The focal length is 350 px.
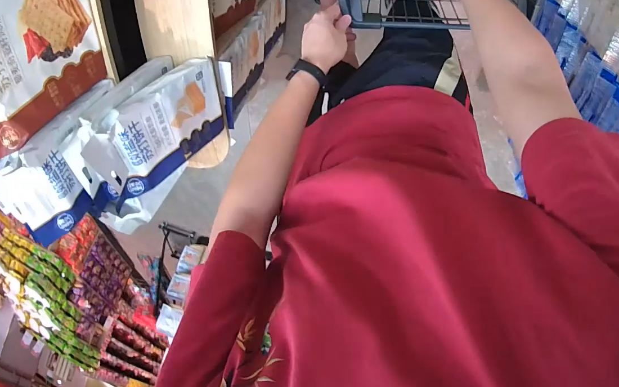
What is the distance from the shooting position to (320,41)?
17.93 inches

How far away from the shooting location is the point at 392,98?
0.46 m

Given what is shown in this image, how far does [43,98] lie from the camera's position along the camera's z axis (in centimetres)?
50.4

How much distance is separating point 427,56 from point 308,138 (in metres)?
0.23

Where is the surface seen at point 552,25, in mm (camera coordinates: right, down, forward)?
(794, -526, 834)

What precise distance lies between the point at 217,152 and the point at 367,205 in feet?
2.30

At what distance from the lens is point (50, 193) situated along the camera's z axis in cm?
55.0

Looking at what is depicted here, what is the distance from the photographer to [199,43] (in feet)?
2.25

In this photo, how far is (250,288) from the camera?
0.34 metres

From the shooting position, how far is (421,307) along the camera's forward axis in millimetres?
238

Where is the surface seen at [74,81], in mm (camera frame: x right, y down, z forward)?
(-480, -195, 554)

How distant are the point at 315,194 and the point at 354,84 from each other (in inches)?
9.55

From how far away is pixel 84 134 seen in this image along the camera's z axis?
0.56 m

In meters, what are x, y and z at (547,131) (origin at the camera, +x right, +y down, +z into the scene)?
(0.204, -0.047, 0.244)

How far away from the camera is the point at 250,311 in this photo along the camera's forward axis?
319mm

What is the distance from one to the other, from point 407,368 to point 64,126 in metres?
0.67
